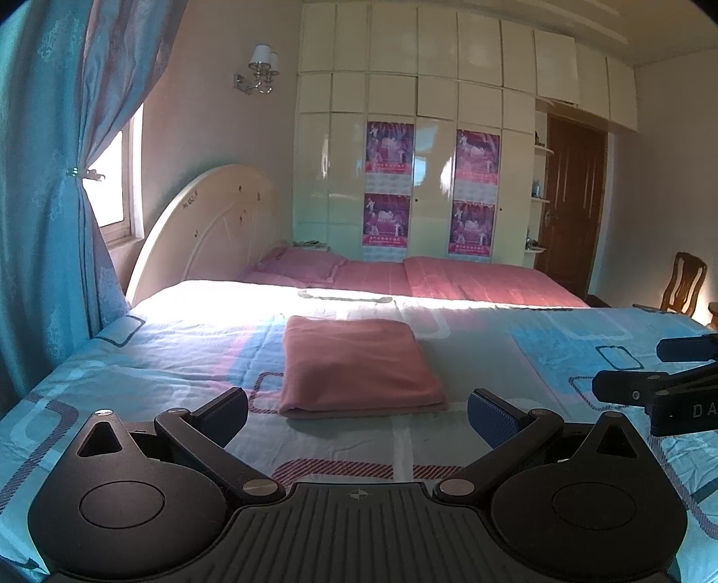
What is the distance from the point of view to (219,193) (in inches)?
53.26

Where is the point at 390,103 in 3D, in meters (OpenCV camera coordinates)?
(0.233, -1.781, 2.415)

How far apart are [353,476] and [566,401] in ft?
1.267

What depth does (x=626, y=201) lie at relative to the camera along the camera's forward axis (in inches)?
109.29

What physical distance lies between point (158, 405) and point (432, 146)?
2.803 m

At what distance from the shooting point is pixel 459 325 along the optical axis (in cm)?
74.0

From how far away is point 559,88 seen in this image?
223.2cm

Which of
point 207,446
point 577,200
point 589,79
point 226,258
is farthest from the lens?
point 577,200

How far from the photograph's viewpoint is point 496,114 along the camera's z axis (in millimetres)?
2408

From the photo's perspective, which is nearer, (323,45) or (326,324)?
(326,324)

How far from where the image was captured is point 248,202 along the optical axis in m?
1.698

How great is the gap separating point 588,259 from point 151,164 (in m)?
4.240

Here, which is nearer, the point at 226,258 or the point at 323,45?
the point at 226,258

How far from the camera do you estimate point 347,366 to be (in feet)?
1.644

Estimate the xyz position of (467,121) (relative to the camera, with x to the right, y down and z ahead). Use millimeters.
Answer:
(903, -1672, 2451)

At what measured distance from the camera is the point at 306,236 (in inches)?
113.04

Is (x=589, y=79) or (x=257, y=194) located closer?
(x=257, y=194)

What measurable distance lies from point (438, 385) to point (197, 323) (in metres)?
0.506

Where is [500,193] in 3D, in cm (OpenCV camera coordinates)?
(124.1, -109.3, 270.5)

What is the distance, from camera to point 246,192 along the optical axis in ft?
5.392

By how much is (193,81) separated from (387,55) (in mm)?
1960

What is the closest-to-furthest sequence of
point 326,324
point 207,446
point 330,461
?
point 207,446
point 330,461
point 326,324

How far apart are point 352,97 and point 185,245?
6.898 ft
